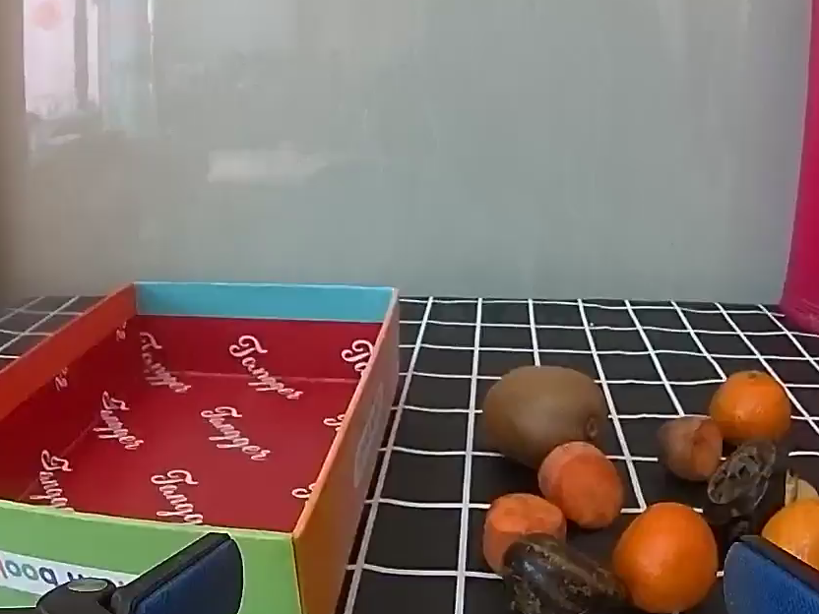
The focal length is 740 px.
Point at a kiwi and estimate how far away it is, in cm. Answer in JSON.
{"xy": [537, 410], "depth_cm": 32.3}
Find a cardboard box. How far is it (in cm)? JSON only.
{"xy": [177, 414], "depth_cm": 37.2}
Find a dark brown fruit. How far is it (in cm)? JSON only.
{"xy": [560, 587], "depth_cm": 22.2}
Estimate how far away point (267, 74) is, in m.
0.555
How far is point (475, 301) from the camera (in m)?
0.573
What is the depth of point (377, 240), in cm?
60.5
